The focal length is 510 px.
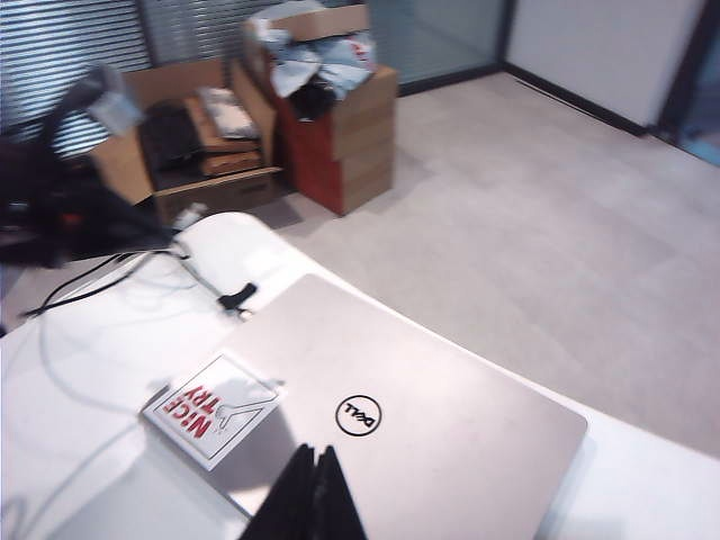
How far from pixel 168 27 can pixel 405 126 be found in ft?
3.598

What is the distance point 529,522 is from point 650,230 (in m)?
1.715

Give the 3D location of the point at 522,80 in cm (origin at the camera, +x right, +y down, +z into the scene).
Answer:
(87.0, -104.8, 286.7)

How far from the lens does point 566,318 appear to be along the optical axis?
1489 millimetres

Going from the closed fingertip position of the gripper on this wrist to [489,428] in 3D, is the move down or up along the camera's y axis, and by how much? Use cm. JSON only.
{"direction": "down", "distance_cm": 9.8}

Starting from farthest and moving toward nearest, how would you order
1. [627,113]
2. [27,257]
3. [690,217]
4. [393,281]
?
[627,113], [690,217], [393,281], [27,257]

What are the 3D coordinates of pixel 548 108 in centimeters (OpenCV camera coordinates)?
(91.8, -80.7, 259.5)

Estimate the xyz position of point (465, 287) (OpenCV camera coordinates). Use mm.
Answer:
(308, 60, 1596)

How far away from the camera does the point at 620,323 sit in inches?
57.90

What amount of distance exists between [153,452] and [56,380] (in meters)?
0.139

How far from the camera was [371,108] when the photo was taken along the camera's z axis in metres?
1.710

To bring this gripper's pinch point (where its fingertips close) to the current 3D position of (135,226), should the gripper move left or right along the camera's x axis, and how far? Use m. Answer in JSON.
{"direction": "left", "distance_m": 0.165}

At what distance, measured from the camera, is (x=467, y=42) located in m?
2.774

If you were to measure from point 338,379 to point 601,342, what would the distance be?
1.167 meters

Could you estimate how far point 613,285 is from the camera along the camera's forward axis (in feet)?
5.237

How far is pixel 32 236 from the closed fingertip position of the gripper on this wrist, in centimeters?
31.2

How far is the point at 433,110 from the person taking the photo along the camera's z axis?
2.594m

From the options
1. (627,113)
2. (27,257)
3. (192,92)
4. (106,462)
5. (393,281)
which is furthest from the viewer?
(627,113)

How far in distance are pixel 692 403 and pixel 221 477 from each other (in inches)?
49.98

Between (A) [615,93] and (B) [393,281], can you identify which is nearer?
(B) [393,281]

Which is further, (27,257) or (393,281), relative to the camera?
(393,281)

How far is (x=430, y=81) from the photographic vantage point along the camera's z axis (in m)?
2.777

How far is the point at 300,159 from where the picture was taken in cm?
189.9

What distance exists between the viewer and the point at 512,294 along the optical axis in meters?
1.571

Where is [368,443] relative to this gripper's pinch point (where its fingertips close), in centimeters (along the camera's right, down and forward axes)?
(1.0, 10.8, 32.8)

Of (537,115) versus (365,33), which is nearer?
(365,33)

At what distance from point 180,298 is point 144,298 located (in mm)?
41
